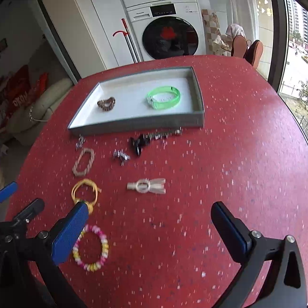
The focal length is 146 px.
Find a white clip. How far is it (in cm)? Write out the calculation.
Position in the image: (147, 186)
Edges: (126, 186), (164, 186)
Span in the image = 164 - 126 = 38 px
Real span ≈ 5.5 cm
Distance = focal length · real span / span in the image = 146 · 5.5 / 38 = 21.1 cm
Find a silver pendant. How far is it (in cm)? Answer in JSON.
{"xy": [80, 142], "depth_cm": 29.9}
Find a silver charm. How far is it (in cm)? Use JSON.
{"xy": [121, 155], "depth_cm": 24.1}
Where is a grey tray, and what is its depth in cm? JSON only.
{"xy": [139, 124], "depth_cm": 26.1}
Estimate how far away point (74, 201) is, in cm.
22.0
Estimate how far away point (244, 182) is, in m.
0.175
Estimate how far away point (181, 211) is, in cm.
18.1
